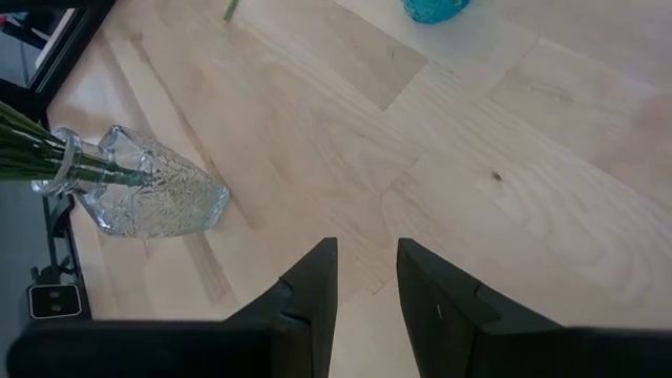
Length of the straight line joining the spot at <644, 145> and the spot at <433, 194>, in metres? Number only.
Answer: 0.107
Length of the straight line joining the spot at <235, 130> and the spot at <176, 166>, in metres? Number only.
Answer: 0.080
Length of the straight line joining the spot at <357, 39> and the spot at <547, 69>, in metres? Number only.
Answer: 0.144
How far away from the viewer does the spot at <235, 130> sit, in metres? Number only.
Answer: 0.328
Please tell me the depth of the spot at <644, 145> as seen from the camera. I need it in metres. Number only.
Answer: 0.167
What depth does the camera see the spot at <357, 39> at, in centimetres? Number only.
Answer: 27.8
